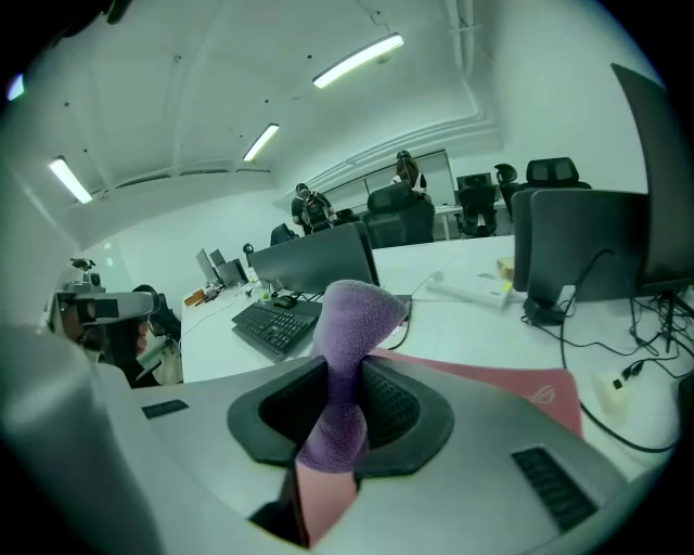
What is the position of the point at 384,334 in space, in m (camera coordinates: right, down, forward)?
(0.025, 0.038, 0.100)

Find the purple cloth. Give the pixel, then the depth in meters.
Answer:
[347, 325], 0.098 meters

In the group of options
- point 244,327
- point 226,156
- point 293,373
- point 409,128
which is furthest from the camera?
point 226,156

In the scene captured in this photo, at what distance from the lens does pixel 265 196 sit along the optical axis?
417.2cm

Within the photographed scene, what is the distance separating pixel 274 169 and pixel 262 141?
7.036 ft

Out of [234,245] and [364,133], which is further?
[234,245]

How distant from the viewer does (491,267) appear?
1.494 ft

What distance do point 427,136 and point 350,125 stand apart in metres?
1.51

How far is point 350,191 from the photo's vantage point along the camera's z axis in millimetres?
3714

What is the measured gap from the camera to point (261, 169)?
160.39 inches

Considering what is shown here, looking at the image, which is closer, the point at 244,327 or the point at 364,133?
the point at 244,327

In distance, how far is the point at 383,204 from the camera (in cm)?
107.2

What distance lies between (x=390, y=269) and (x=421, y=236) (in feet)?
1.43

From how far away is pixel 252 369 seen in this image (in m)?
0.37

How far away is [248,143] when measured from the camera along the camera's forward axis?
278.9 centimetres

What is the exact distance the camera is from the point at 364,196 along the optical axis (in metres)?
3.59

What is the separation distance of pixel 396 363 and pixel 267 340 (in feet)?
1.37

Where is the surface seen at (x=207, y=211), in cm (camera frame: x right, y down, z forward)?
(-318.4, -145.1, 301.0)
